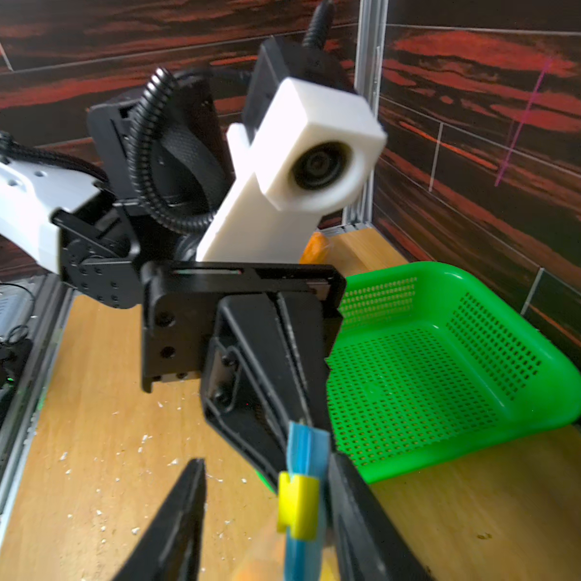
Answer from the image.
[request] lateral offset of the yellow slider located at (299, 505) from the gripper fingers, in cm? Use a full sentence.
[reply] For the fingers to line up with the yellow slider located at (299, 505), the hand should shift 1cm to the right.
